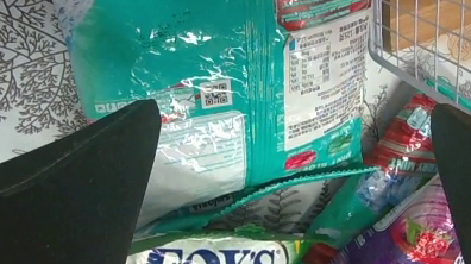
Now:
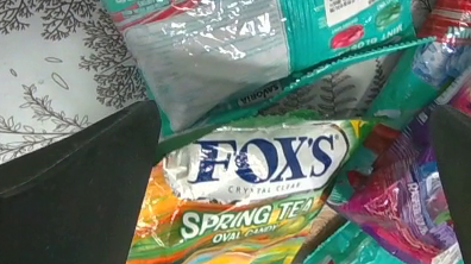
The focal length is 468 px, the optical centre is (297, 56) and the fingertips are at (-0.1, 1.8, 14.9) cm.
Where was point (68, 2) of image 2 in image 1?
[48, 101]
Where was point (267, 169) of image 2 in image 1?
out of view
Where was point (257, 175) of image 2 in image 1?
out of view
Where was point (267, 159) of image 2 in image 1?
out of view
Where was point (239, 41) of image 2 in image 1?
[202, 156]
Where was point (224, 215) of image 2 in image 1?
out of view
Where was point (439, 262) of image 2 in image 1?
out of view
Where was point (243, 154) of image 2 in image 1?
[187, 263]
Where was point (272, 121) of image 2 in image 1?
[220, 233]
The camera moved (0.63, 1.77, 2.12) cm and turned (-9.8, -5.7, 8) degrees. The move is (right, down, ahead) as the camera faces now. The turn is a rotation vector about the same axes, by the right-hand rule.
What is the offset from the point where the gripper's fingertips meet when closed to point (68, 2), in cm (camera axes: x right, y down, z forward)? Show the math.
Match in image 1: (48, 101)
Lens distortion: small
With the camera's turn undone = (48, 101) rotated by (9.8, 5.7, -8) degrees = (109, 50)
Disparity in y = 50 − 2 = 48 px
Pixels from centre = 50 − 56 = -6 px
Depth = (focal length × move down − pixels from centre × move ahead) ÷ disparity = (468 × 1.77 − (-6) × 2.12) ÷ 48 = (828.36 − (-12.72)) ÷ 48 = 841.08 ÷ 48 = 17.5 cm
Right of the camera = (x − centre x) × depth ÷ focal length = (68 − 297) × 17.5 ÷ 468 = -8.6 cm
Down from the camera = (y − centre y) × depth ÷ focal length = (2 − 56) × 17.5 ÷ 468 = -2.0 cm
Offset = (right, down, depth) − fingertips = (-8.6, -2.0, 17.5) − (-0.1, 1.8, 14.9) = (-8.5, -3.8, 2.6) cm
Is that point where the fingertips would close? no
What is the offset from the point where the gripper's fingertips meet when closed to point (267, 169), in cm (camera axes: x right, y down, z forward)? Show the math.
Match in image 1: out of view, so can't triangulate
Estimated depth ≈ 20.2 cm
Right of the camera = (x − centre x) × depth ÷ focal length = (267 − 297) × 20.2 ÷ 468 = -1.3 cm
Down from the camera = (y − centre y) × depth ÷ focal length = (169 − 56) × 20.2 ÷ 468 = 4.9 cm
Offset = (right, down, depth) − fingertips = (-1.3, 4.9, 20.2) − (-0.1, 1.8, 14.9) = (-1.2, 3.1, 5.3) cm
Is that point where the fingertips would close? no
